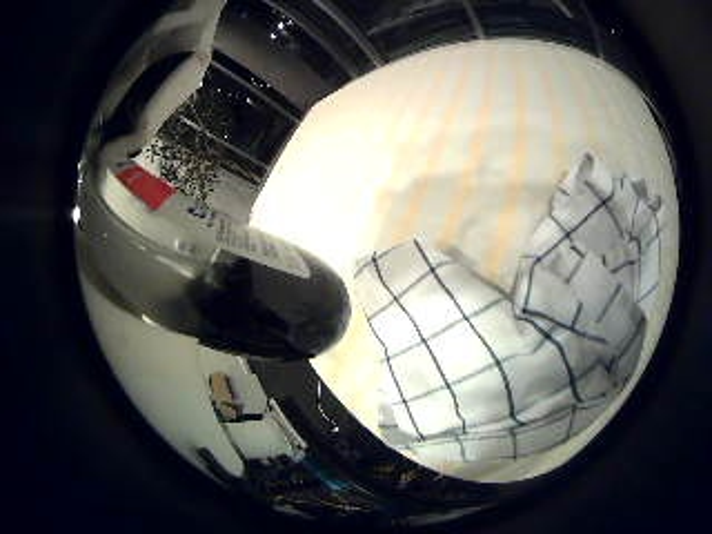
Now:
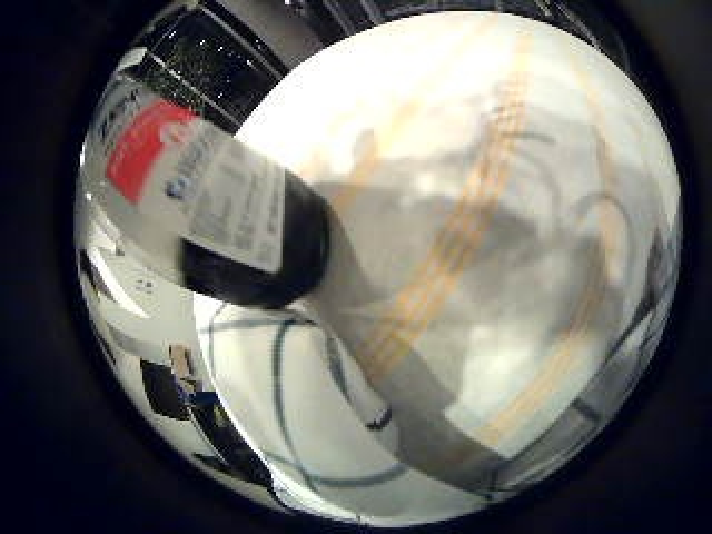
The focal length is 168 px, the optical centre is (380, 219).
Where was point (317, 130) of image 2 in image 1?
[383, 175]
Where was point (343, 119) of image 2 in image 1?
[398, 169]
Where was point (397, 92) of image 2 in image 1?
[422, 153]
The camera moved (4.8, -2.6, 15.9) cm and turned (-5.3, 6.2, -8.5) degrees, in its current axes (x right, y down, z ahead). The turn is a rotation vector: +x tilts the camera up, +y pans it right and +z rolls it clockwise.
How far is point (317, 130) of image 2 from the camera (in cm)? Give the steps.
In image 1: (383, 175)
Lens distortion: too large to triangulate
Depth by eye ≈ 14.7 cm
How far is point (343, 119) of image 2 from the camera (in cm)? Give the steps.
In image 1: (398, 169)
Lens distortion: too large to triangulate
Depth by eye ≈ 13.3 cm
